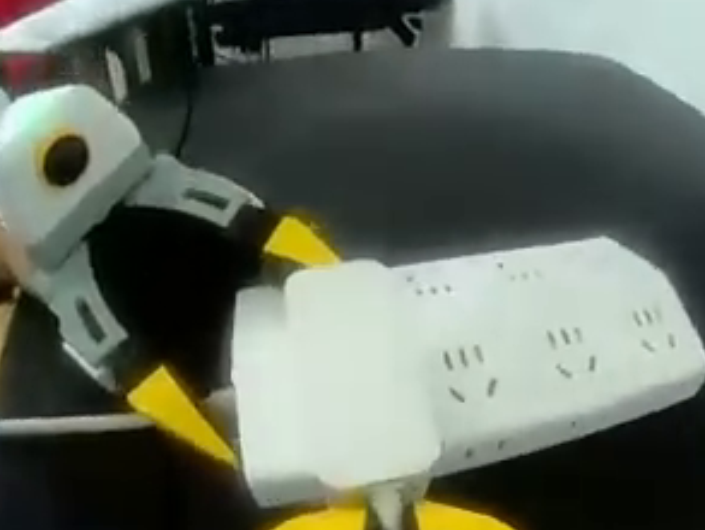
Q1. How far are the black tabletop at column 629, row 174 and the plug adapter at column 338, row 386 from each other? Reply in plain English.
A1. About 13.3 in, straight-line.

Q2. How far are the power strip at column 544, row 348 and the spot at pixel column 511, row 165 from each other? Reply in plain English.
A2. About 8.5 in, straight-line.

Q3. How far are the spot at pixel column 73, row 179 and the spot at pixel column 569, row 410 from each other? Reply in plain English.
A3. About 8.7 in, straight-line.

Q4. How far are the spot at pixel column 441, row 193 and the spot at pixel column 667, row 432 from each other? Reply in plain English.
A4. About 8.3 in, straight-line.

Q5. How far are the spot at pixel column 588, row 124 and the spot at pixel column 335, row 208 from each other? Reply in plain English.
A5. About 11.1 in, straight-line.

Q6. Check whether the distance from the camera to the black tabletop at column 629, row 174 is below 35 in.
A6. Yes.

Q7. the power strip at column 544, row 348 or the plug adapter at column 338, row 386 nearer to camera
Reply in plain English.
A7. The plug adapter.

